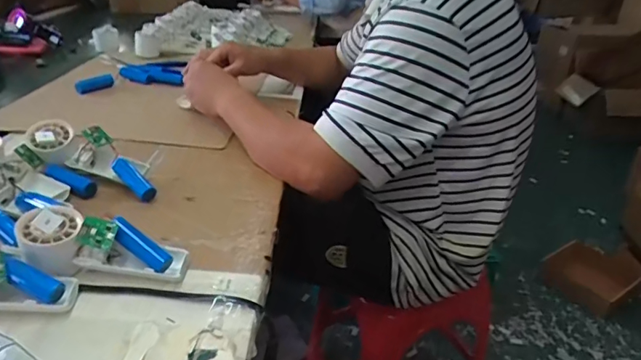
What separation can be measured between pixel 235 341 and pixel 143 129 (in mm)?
603

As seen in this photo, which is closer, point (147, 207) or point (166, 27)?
point (147, 207)

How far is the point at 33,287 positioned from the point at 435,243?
1.861 feet

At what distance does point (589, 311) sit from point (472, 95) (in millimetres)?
1129

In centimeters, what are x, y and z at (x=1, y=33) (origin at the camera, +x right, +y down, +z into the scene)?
(-78.3, -36.0, 120.5)

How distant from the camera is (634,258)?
1.550m

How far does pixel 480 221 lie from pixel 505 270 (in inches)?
36.50

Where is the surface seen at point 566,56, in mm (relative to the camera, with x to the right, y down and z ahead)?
(1184, -593, 2359)

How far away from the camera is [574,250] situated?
165.8 cm

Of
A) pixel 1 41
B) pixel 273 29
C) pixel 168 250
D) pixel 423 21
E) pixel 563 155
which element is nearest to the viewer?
pixel 168 250

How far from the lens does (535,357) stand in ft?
4.364

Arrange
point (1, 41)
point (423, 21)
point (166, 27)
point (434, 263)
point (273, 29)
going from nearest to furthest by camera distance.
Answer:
point (423, 21) → point (434, 263) → point (1, 41) → point (166, 27) → point (273, 29)

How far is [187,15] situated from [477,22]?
1.060 meters

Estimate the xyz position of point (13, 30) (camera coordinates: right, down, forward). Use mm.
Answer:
(-770, -375, 1230)

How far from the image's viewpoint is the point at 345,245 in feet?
2.629

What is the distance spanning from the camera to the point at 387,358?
95.0 cm

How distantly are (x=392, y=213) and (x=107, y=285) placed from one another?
461mm

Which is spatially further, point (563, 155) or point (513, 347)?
point (563, 155)

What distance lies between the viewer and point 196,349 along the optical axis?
1.370 ft

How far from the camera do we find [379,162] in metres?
0.645

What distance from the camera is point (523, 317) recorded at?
1464 millimetres

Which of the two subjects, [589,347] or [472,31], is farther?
[589,347]

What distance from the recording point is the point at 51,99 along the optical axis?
0.944 m
